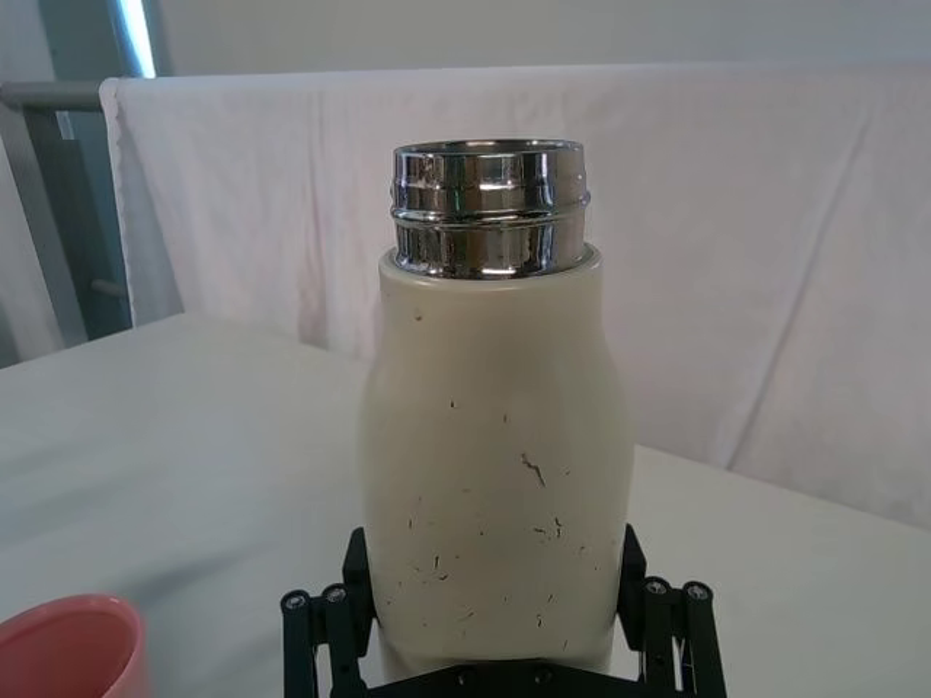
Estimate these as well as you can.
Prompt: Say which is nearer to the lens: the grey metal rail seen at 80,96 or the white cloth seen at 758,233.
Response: That would be the white cloth.

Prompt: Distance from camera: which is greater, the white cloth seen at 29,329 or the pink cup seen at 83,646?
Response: I'd go with the white cloth.

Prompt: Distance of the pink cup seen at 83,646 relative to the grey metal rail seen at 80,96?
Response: Looks like 97.8 cm.

